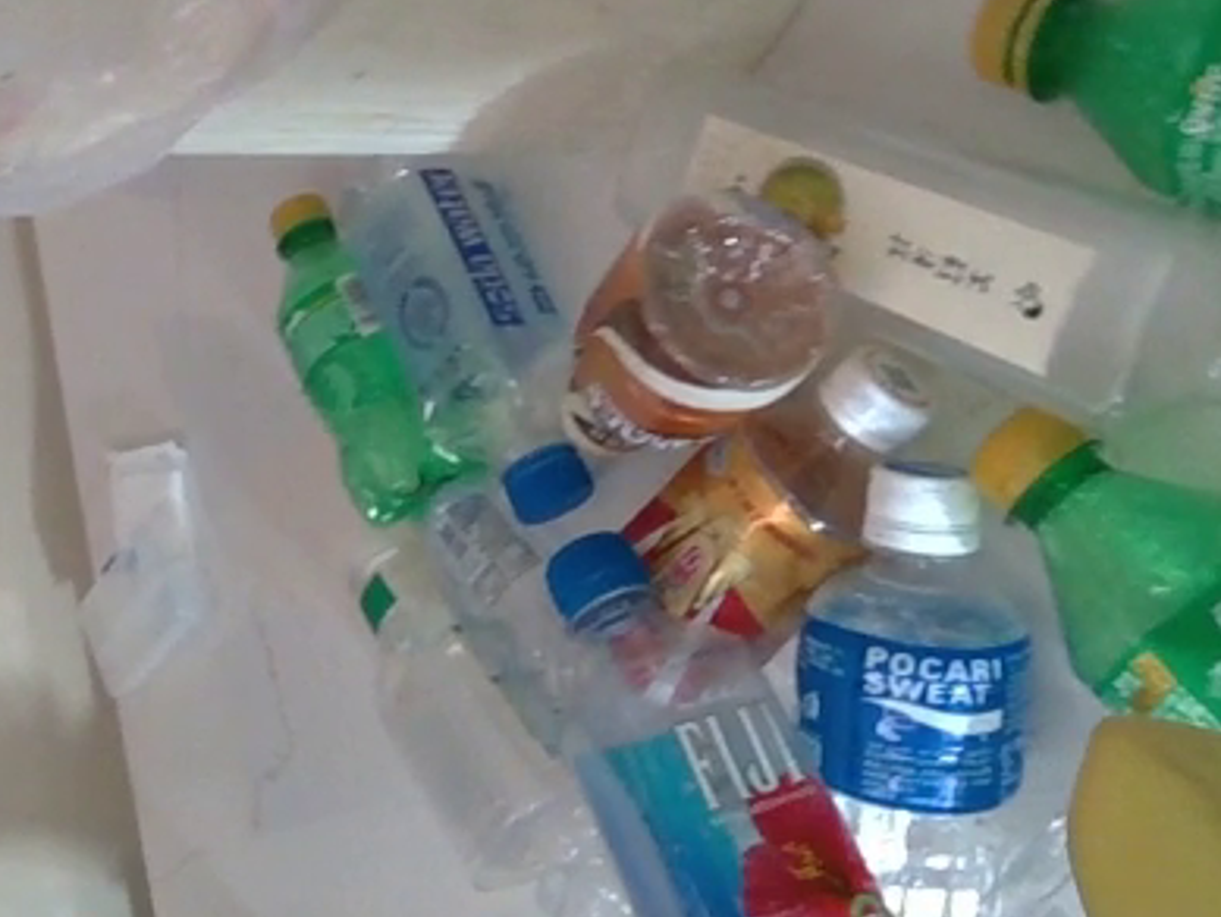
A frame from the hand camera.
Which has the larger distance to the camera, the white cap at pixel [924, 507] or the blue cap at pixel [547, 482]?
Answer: My answer is the blue cap.
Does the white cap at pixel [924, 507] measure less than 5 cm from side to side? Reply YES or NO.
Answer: YES
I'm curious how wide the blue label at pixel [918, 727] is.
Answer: My estimate is 5.8 cm.
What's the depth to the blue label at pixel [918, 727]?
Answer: 32.4 cm.
